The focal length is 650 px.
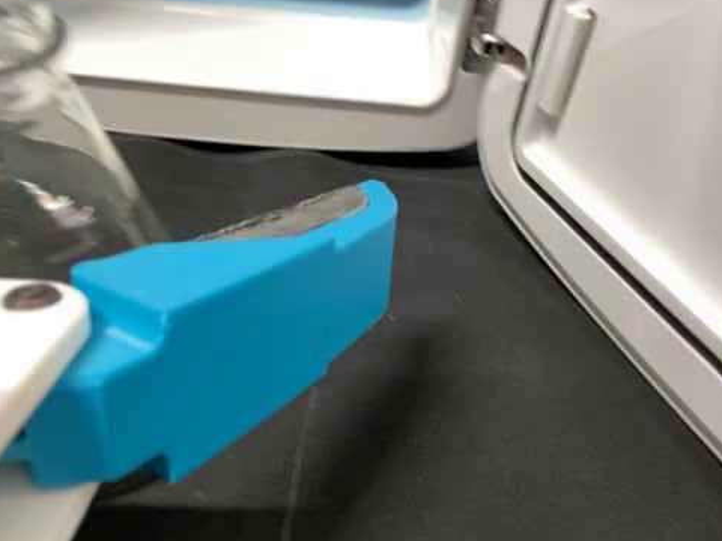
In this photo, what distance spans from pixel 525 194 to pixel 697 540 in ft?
0.414

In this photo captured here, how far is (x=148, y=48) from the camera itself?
0.976 feet

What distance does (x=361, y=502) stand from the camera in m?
0.173

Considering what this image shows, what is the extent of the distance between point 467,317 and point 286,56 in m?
0.155

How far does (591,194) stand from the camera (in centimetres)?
21.9

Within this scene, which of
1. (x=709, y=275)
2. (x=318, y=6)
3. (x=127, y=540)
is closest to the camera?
(x=127, y=540)

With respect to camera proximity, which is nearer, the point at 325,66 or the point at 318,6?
the point at 325,66

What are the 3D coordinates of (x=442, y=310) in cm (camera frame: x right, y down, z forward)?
(2.9, 1.4, 22.9)

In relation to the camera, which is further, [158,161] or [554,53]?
[158,161]

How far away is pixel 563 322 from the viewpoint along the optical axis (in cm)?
22.8

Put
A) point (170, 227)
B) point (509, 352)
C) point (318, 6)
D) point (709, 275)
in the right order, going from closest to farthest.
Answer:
1. point (709, 275)
2. point (509, 352)
3. point (170, 227)
4. point (318, 6)

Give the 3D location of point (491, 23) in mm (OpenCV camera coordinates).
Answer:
(49, -93, 253)

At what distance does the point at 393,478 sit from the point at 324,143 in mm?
161

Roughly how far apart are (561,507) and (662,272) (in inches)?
2.89

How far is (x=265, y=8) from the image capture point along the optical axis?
34.0 cm

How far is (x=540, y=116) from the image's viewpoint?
0.233 meters

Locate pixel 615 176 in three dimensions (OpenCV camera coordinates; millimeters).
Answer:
(80, -29, 209)

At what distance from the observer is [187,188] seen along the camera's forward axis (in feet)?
0.885

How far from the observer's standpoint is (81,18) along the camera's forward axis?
315mm

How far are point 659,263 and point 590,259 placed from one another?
0.089 ft

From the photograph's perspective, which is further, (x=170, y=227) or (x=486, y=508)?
(x=170, y=227)

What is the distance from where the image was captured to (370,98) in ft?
0.916

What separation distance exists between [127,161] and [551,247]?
177mm
